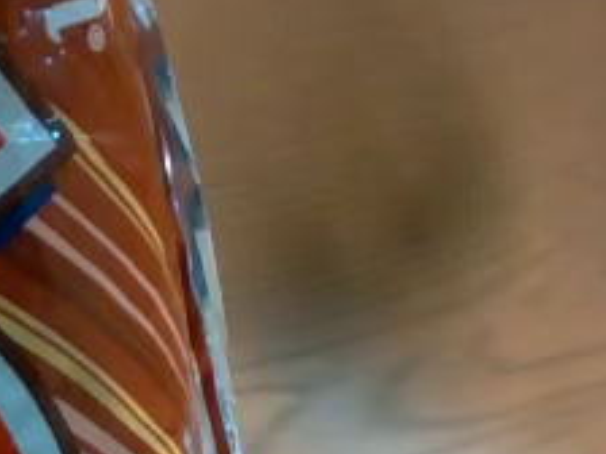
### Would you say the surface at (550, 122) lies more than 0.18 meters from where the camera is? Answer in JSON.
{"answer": true}

